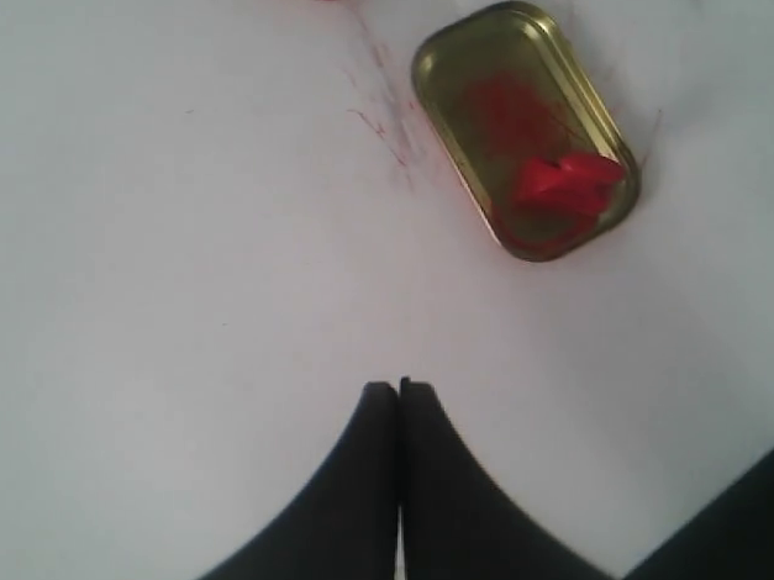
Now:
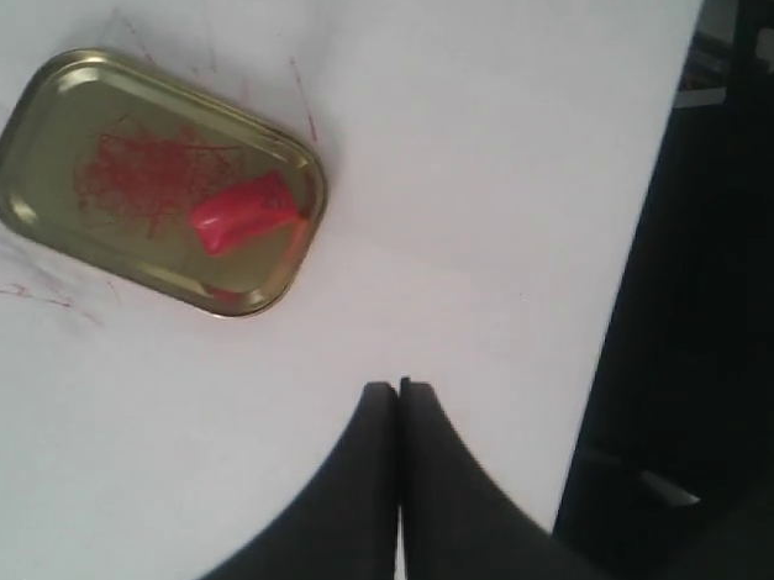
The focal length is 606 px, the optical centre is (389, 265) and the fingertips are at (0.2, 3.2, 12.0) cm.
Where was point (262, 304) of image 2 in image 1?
[530, 256]
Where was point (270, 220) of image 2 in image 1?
[578, 203]
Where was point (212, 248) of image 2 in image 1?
[524, 194]
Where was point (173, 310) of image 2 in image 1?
[464, 216]
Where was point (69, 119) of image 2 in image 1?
[494, 47]
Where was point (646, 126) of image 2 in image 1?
out of view
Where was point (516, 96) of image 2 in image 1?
out of view
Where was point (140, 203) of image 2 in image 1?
[496, 130]
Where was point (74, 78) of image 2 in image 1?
[518, 24]
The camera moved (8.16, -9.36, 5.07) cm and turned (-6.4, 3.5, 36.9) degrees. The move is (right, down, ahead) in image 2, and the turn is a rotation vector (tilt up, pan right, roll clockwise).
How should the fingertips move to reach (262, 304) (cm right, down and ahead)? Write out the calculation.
Match in image 1: (530, 256)
Lens distortion: small
Without the rotation = (530, 256) rotated by (6.4, -3.5, -36.9) degrees = (441, 121)
Disparity in y = 121 − 304 = -183 px
Pixels from centre = 121 − 265 = -144 px
Depth = (focal length × move down − pixels from centre × move ahead) ÷ disparity = (606 × (-9.36) − (-144) × 5.07) ÷ (-183) = (-5672.16 − (-730.08)) ÷ (-183) = -4942.08 ÷ (-183) = 27.0 cm
Right of the camera = (x − centre x) × depth ÷ focal length = (262 − 389) × 27.0 ÷ 606 = -5.7 cm
Down from the camera = (y − centre y) × depth ÷ focal length = (304 − 265) × 27.0 ÷ 606 = 1.7 cm
From the fingertips = (right, down, depth) − fingertips = (-5.7, 1.7, 27.0) − (0.2, 3.2, 12.0) = (-5.9, -1.5, 15.0) cm
Would the fingertips close on that exact spot? no
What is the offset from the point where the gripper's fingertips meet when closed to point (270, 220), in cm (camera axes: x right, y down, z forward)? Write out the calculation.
Match in image 1: (578, 203)
Lens distortion: small
Without the rotation = (578, 203) rotated by (6.4, -3.5, -36.9) degrees = (448, 48)
Disparity in x = 448 − 270 = 178 px
Pixels from centre = 448 − 389 = 59 px
Depth = (focal length × move right − pixels from centre × move ahead) ÷ disparity = (606 × 8.16 − 59 × 5.07) ÷ 178 = (4944.96 − 299.13) ÷ 178 = 4645.83 ÷ 178 = 26.1 cm
Right of the camera = (x − centre x) × depth ÷ focal length = (270 − 389) × 26.1 ÷ 606 = -5.1 cm
Down from the camera = (y − centre y) × depth ÷ focal length = (220 − 265) × 26.1 ÷ 606 = -1.9 cm
From the fingertips = (right, down, depth) − fingertips = (-5.1, -1.9, 26.1) − (0.2, 3.2, 12.0) = (-5.3, -5.1, 14.1) cm
Would the fingertips close on that exact spot? no
